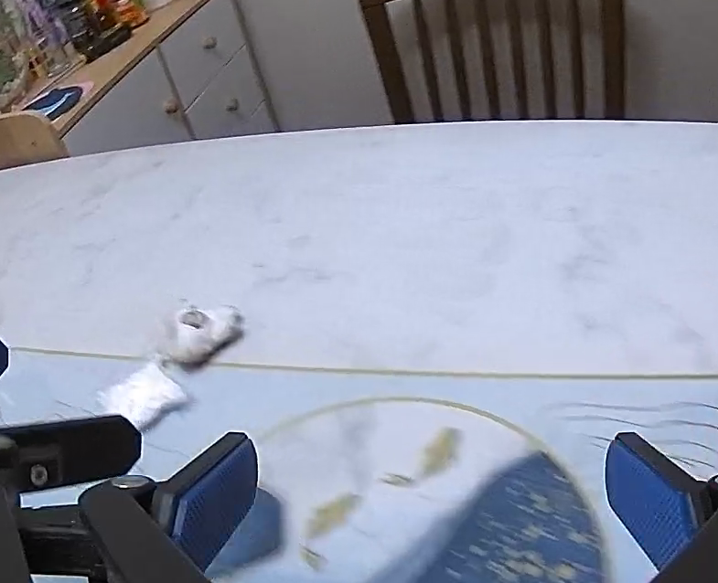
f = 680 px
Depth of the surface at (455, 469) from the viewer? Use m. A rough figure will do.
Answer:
0.37 m.
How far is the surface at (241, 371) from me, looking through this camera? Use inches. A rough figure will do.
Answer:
18 in.
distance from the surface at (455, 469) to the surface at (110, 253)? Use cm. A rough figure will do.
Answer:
41 cm.
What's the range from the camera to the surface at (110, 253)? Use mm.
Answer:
625 mm.
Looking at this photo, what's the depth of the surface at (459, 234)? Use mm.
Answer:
515 mm.
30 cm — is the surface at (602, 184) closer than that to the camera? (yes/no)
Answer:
No.
